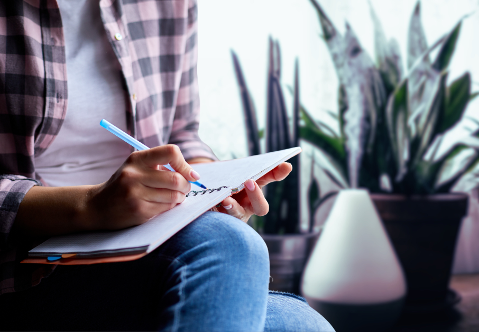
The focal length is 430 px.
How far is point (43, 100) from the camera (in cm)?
59.2
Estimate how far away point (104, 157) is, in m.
0.693
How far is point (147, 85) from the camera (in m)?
0.752
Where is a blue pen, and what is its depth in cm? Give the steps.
Pixel: (136, 144)
Edge pixels: (100, 121), (206, 188)
Apparent span = sqrt((206 - 100)^2 + (188 - 121)^2) = 125 px
Actual span: about 14.5 cm
Depth = focal length * actual span / apparent span = 430 * 14.5 / 125 = 49.9 cm
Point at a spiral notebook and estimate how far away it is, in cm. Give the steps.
Pixel: (164, 221)
Edge pixels: (22, 261), (299, 149)
Apparent span = sqrt((299 - 22)^2 + (261 - 149)^2) = 299 px
Actual span: about 30.9 cm
Depth = focal length * actual span / apparent span = 430 * 30.9 / 299 = 44.4 cm
